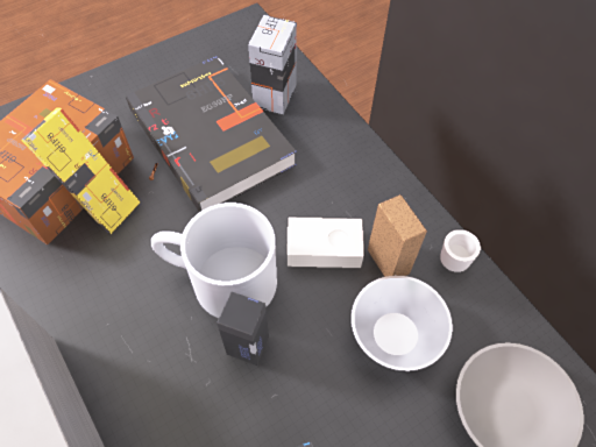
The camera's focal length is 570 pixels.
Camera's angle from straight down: 31°
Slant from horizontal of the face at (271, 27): 0°
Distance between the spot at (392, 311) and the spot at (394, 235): 0.08 m
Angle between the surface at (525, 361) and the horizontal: 51°
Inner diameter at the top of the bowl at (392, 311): 0.08 m
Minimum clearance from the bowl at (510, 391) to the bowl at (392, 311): 0.02 m
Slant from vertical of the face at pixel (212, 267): 90°
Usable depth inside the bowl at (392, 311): 0.03 m
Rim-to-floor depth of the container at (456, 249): 0.02 m
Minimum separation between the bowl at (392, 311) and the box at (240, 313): 0.07 m
